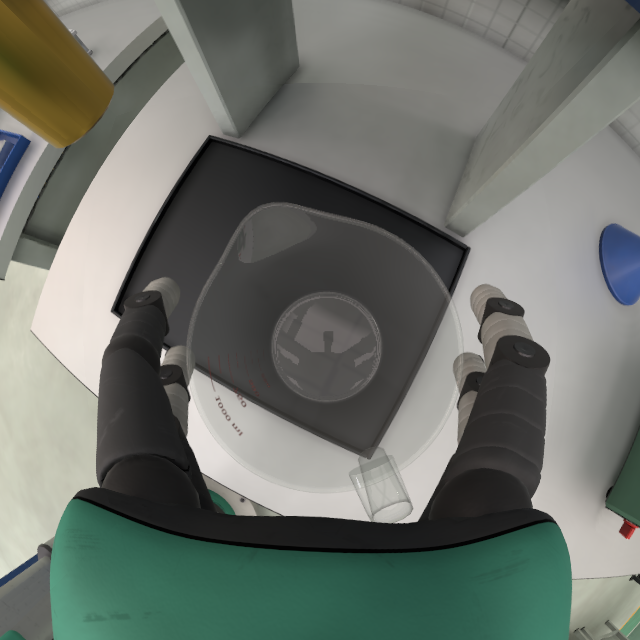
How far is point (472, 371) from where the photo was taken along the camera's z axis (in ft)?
0.413

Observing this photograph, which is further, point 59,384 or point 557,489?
point 59,384

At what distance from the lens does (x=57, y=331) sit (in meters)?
0.279

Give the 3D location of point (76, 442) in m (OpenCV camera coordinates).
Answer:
(-1.271, 0.639, 1.121)

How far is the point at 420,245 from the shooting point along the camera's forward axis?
0.267 metres

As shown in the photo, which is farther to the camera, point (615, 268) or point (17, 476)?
point (17, 476)

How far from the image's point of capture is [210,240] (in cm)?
27.3

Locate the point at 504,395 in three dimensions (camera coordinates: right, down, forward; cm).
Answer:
(4.1, 1.7, 5.6)

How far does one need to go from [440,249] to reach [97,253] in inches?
14.84

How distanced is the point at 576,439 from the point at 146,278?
52.6 centimetres

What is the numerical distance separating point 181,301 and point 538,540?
11.77 inches

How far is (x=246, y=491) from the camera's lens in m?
0.262

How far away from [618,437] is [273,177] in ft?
1.822

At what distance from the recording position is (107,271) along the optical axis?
28.0 cm

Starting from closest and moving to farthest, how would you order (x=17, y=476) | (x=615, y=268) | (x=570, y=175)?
1. (x=615, y=268)
2. (x=570, y=175)
3. (x=17, y=476)

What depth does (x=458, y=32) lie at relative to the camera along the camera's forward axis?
0.952ft

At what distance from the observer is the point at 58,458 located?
1.119 meters

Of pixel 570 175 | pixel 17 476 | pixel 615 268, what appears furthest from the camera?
pixel 17 476

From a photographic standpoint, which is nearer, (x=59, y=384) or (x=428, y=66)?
(x=428, y=66)

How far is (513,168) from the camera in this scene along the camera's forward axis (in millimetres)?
147

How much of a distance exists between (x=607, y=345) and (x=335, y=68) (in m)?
0.492

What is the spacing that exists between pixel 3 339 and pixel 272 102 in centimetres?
221.0

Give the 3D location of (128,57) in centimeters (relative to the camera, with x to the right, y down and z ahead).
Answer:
(-36.3, -49.8, 33.2)
